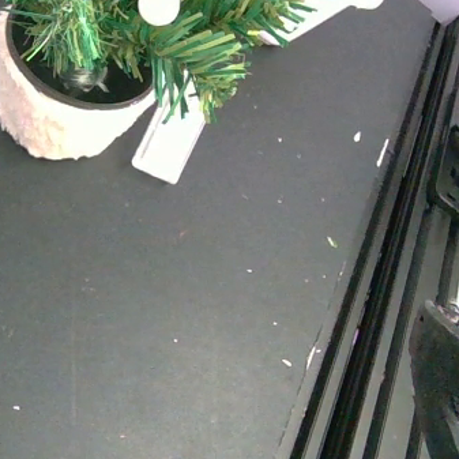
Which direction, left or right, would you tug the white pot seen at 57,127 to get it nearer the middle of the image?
right

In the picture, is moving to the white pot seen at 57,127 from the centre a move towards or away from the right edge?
away from

